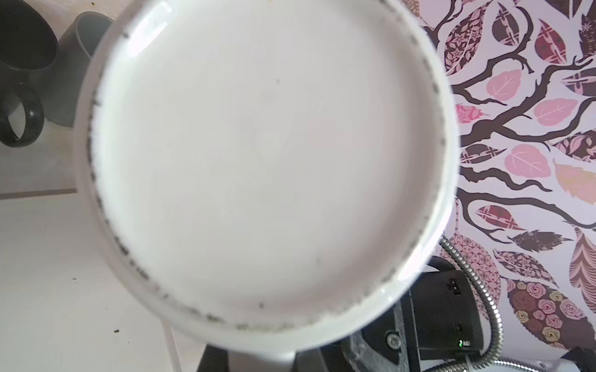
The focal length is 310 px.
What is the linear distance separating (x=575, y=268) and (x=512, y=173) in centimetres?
17.2

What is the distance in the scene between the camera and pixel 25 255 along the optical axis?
265 millimetres

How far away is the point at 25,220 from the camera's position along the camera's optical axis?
272 millimetres

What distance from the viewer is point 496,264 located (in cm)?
64.7

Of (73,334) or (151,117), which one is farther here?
(73,334)

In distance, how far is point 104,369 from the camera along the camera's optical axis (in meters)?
0.30

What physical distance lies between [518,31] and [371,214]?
715mm

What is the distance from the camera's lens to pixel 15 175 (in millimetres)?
277

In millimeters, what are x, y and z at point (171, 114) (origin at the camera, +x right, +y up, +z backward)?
(-26, 14, -58)

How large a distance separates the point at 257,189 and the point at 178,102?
2.3 centimetres

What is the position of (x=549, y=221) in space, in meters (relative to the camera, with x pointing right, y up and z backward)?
(0.433, -0.054, -0.611)

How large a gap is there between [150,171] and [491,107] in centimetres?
70.4

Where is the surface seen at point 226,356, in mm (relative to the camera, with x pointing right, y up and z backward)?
(-19, -40, -79)

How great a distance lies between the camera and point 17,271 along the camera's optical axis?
256 mm

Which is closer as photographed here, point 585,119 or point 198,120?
point 198,120

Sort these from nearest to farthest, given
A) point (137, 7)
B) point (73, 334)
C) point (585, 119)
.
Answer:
point (137, 7) → point (73, 334) → point (585, 119)

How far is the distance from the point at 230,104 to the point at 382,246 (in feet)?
0.13

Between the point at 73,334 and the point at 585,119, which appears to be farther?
the point at 585,119

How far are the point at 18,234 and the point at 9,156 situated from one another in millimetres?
80

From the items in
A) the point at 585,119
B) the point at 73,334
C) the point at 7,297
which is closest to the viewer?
the point at 7,297

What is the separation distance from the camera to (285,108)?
60 millimetres

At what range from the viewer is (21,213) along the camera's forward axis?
0.887ft

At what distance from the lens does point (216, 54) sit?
0.06m
